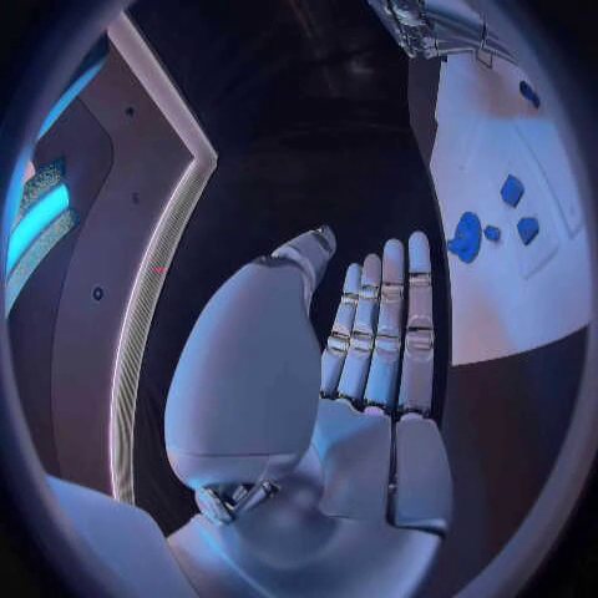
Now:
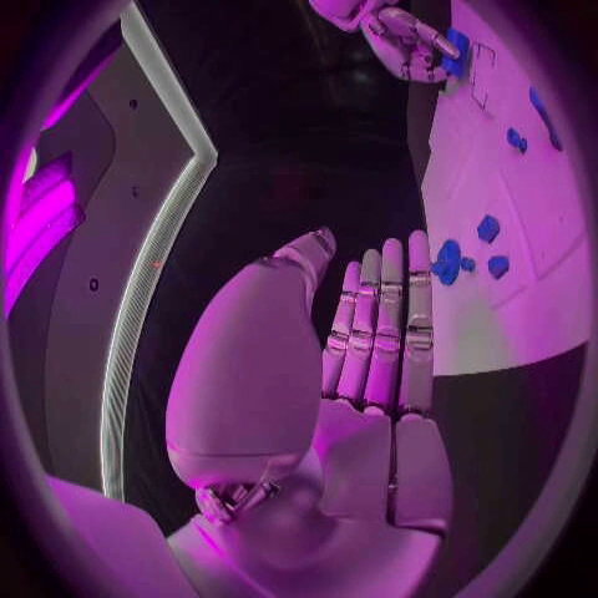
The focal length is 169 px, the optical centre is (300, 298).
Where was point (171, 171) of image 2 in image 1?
[171, 176]
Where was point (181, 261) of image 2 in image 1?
[184, 264]
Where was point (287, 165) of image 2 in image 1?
[287, 160]
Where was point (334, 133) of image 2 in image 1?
[334, 125]
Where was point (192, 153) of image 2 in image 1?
[191, 157]
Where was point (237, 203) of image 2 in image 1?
[238, 202]
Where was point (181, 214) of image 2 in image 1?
[183, 219]
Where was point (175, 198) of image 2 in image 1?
[176, 203]
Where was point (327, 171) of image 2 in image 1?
[328, 163]
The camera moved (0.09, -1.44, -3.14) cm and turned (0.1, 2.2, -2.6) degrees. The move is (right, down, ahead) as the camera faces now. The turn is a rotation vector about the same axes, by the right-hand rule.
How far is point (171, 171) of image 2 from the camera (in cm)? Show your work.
In image 1: (171, 176)
Lens distortion: too large to triangulate
Estimated depth: about 116.4 cm
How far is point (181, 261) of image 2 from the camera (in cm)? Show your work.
In image 1: (184, 264)
Lens distortion: too large to triangulate
Estimated depth: about 113.5 cm
